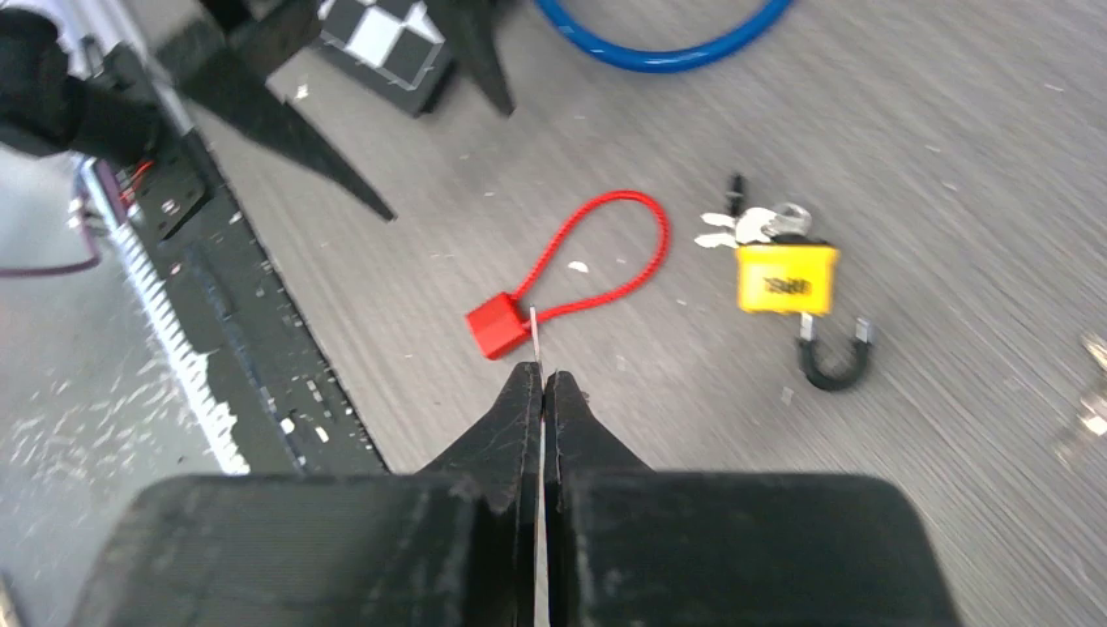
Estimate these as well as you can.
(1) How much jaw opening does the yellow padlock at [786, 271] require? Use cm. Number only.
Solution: 4.7
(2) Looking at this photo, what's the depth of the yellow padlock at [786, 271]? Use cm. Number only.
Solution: 28.9
